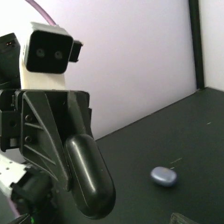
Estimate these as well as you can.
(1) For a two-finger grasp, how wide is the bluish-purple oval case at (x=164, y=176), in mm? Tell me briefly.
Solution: To fit around the bluish-purple oval case at (x=164, y=176), the fingers should spread 63mm.
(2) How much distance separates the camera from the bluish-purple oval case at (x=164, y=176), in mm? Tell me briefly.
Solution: The bluish-purple oval case at (x=164, y=176) sits 493mm from the camera.
